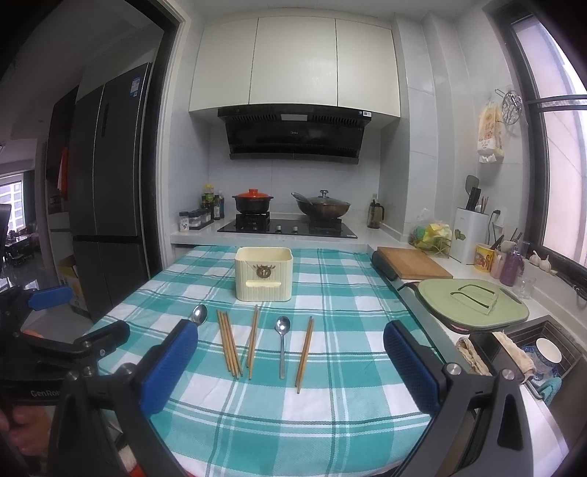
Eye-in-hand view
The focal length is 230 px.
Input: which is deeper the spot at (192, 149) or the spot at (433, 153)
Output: the spot at (192, 149)
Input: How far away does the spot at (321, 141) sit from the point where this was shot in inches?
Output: around 50.6 inches
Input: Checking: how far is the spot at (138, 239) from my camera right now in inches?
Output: around 40.6 inches
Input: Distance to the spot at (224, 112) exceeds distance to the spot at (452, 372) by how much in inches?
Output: around 39.0 inches
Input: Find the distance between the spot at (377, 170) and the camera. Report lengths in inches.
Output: around 57.0 inches
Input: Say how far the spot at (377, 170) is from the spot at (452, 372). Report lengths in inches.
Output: around 64.1 inches
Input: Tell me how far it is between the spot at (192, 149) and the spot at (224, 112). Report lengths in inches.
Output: around 12.5 inches
